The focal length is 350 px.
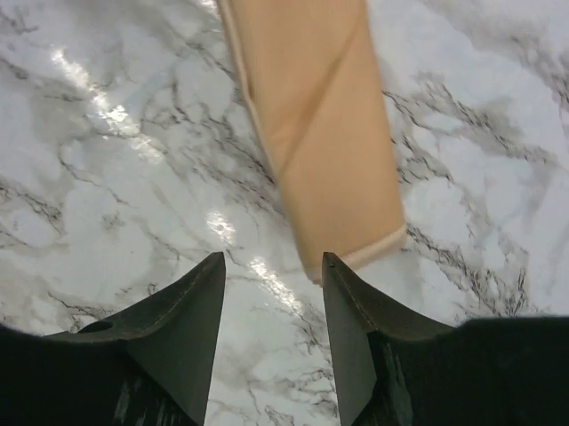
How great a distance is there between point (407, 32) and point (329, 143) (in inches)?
3.82

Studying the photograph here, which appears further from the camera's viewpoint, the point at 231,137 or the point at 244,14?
the point at 231,137

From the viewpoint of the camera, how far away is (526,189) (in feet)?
0.870

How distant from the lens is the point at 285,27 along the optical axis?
202mm

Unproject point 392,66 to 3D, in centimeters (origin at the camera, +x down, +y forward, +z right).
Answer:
(-10.1, 23.6, 7.2)

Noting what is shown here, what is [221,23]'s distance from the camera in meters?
0.224

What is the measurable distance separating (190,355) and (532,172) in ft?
0.914

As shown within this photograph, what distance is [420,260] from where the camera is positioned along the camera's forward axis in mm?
278

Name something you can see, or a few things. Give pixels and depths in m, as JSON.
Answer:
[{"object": "marble table", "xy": [116, 177], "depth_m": 0.249}, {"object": "case", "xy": [324, 133], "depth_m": 0.212}]

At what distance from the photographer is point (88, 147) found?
0.796ft

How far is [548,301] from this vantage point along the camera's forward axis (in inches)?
11.55

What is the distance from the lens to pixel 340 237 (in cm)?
22.0

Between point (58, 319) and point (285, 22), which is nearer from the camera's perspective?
point (285, 22)

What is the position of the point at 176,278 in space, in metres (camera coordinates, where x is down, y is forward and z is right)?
(0.050, 0.273, -0.086)

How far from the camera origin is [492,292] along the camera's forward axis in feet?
0.946

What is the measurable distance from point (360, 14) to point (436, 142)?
0.339ft

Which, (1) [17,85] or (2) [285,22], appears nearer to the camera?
(2) [285,22]

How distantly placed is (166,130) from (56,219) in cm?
10.8
